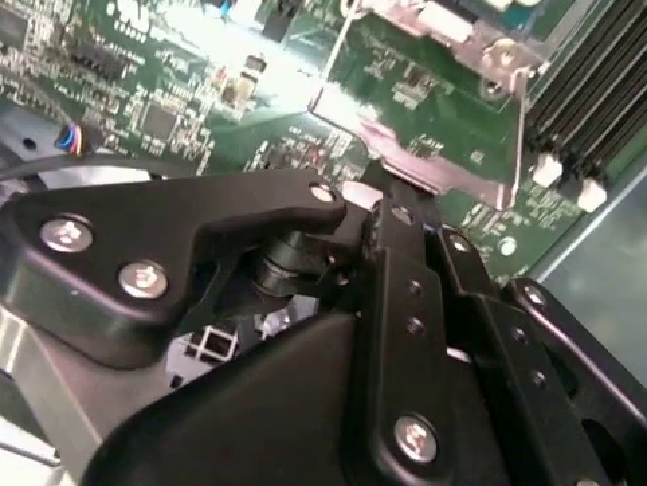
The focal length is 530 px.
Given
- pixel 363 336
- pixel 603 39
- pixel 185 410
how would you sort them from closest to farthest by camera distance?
pixel 185 410, pixel 363 336, pixel 603 39

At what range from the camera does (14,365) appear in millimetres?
78

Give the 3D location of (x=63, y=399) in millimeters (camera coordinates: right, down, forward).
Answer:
(-33, 20, 70)

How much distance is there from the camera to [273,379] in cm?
7.4

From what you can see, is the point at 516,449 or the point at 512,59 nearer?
the point at 516,449

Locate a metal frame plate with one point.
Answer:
[431,171]

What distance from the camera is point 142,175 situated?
0.762 feet

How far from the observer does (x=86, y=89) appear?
0.661 feet

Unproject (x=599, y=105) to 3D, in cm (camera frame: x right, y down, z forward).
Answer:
(9.8, -4.9, 18.0)

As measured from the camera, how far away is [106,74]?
0.20 m

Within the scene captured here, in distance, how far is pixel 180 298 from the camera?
7.5 centimetres

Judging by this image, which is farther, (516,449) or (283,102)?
(283,102)

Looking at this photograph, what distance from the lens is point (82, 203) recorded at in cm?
8.2

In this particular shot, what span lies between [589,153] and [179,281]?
168 mm

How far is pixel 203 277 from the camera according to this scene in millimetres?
99

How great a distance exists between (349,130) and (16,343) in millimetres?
140

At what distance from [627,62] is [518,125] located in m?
0.04

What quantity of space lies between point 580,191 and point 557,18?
62mm
